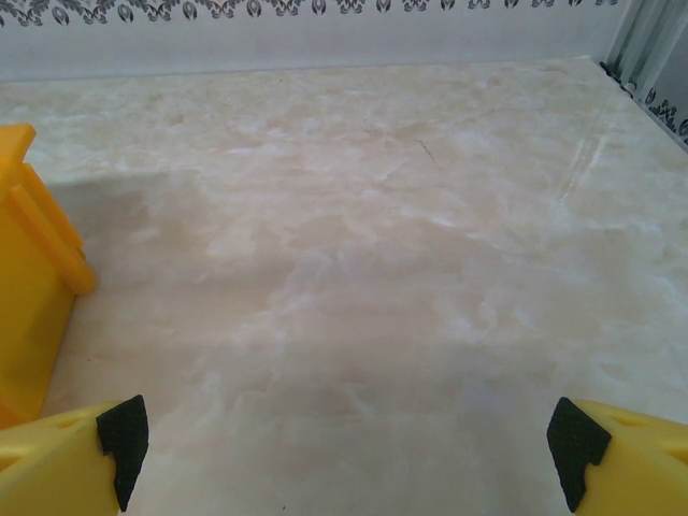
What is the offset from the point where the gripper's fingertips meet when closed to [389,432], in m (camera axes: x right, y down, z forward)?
(0.018, 0.033, 0.075)

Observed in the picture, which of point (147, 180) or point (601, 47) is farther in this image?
point (601, 47)

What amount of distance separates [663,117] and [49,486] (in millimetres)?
470

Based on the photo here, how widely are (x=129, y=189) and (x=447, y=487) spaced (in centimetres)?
25.5

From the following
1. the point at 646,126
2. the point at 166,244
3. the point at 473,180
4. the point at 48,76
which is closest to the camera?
the point at 166,244

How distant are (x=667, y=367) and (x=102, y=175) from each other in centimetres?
34.3

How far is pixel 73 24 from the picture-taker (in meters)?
0.377

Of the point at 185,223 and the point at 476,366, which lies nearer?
the point at 476,366

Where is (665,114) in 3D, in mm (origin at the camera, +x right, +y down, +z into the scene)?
(278, -128, 362)

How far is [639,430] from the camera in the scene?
0.243 ft

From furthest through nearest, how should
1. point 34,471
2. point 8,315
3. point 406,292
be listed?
point 406,292 > point 8,315 > point 34,471

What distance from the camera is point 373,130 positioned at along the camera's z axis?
1.053 feet

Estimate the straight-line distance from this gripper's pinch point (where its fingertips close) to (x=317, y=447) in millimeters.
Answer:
82

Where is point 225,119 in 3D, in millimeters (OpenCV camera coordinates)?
(-95, -114, 336)

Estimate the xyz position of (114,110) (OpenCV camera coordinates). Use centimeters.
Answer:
(-19.3, -12.8, 35.2)

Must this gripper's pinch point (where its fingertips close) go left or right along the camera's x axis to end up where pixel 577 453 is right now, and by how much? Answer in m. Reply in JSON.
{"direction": "right", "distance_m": 0.046}

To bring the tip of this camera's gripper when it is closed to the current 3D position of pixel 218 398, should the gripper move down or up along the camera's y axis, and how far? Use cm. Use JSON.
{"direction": "down", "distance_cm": 2.3}

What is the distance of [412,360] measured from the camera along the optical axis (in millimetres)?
190

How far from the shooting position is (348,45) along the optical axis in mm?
404

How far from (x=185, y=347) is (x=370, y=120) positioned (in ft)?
0.731

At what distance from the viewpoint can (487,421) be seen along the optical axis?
17.1 centimetres

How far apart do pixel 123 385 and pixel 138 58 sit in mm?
348

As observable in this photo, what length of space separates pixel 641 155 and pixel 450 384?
0.772 ft

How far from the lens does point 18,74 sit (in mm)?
408

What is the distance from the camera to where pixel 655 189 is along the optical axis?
0.268 metres

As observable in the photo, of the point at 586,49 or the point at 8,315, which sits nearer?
the point at 8,315

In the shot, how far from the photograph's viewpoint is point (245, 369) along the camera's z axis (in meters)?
0.189
